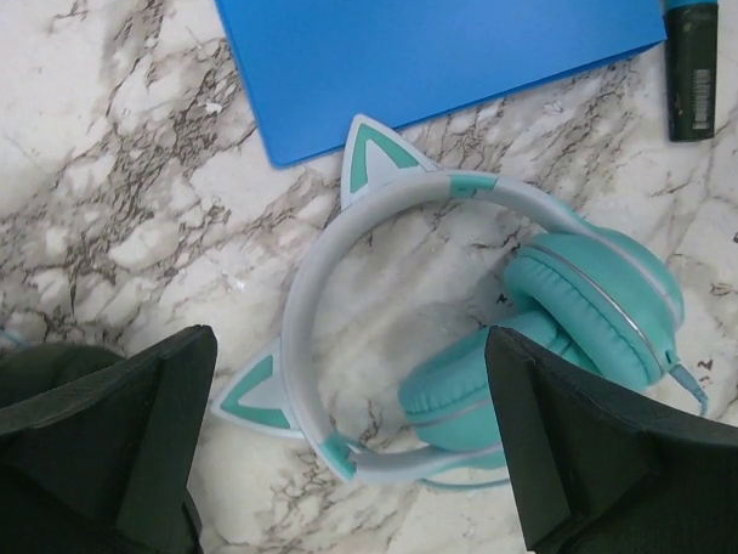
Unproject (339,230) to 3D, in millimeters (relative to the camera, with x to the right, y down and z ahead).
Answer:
(-15, -23, 240)

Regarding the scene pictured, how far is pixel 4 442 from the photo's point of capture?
0.215ft

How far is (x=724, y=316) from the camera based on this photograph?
0.951ft

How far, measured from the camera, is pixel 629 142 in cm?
27.9

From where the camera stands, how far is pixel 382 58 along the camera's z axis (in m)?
0.259

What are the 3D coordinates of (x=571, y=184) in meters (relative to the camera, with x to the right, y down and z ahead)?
(0.119, -0.055, 0.278)

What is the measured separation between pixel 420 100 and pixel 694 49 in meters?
0.158

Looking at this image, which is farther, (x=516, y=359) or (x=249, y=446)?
(x=249, y=446)

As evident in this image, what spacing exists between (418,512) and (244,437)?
112mm

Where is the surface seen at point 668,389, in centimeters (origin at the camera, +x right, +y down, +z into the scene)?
(18.5, 6.9, 29.0)

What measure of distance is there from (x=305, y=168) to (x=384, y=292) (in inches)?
3.25

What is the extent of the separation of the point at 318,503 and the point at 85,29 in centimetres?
29.3

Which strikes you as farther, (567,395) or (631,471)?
(567,395)

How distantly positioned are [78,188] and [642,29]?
32.0cm

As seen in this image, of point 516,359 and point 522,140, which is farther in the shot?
point 522,140

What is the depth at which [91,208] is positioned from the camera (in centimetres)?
25.9

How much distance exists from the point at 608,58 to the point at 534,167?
70 mm

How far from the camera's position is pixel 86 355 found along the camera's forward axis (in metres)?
0.214

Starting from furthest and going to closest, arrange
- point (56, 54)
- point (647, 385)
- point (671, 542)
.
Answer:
point (56, 54), point (647, 385), point (671, 542)

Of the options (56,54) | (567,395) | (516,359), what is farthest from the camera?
(56,54)

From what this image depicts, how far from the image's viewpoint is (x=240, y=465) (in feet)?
0.896

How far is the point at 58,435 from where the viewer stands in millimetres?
76

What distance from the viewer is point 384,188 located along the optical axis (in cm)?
24.3
